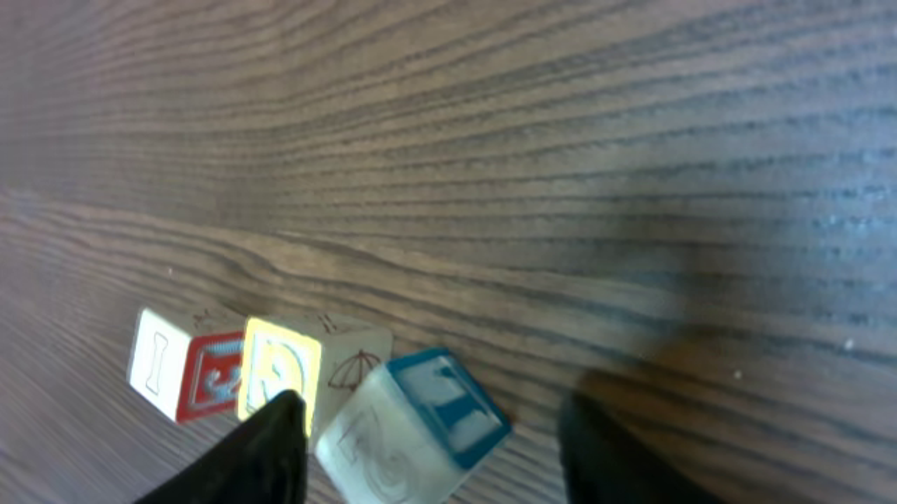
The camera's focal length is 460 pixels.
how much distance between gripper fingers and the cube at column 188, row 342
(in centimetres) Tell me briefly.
The cube at column 188, row 342 is located 9.4 cm from the end effector's fingertips.
